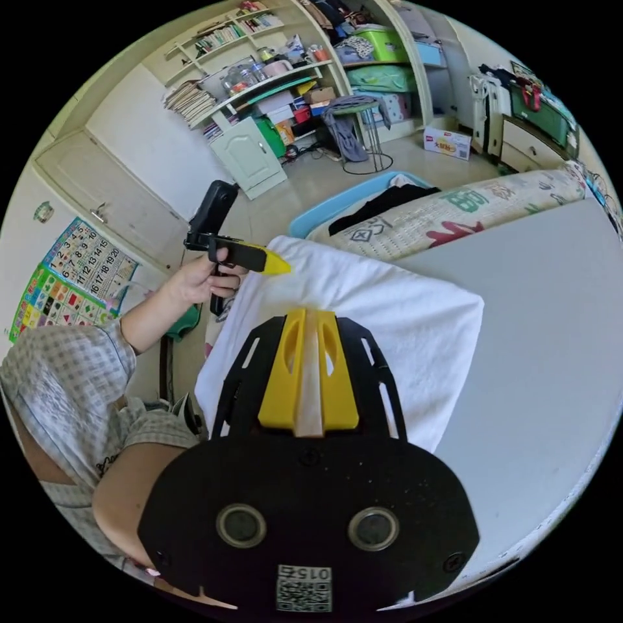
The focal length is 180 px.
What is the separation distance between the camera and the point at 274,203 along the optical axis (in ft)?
6.289

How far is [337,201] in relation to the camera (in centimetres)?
93.8

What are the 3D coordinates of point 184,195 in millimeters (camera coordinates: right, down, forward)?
(-2187, -2099, 2260)

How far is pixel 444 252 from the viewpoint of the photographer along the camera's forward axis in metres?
0.258

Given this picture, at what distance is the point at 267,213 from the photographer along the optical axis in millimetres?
1881

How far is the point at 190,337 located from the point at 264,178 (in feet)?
7.020

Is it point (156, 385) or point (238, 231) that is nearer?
point (156, 385)

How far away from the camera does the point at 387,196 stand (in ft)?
2.578

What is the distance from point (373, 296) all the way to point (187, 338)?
6.465 feet

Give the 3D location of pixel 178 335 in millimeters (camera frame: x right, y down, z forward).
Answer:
(-1409, 182, 1630)

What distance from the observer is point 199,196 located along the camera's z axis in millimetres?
2433

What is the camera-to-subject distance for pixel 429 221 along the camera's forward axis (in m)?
0.316

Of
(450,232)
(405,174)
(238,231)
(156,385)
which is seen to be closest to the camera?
(450,232)

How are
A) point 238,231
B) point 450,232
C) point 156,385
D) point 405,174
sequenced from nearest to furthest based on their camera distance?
point 450,232
point 405,174
point 156,385
point 238,231

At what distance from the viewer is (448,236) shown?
28.2cm

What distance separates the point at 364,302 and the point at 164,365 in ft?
7.064

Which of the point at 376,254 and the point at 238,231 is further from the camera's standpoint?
the point at 238,231

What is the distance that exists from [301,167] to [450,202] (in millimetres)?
2589

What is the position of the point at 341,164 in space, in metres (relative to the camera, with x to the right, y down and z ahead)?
(0.344, -1.876, 1.772)

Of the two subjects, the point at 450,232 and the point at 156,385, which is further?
the point at 156,385

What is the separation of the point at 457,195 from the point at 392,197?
0.530 metres

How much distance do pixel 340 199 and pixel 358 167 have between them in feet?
4.186

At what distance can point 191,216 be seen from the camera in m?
2.690
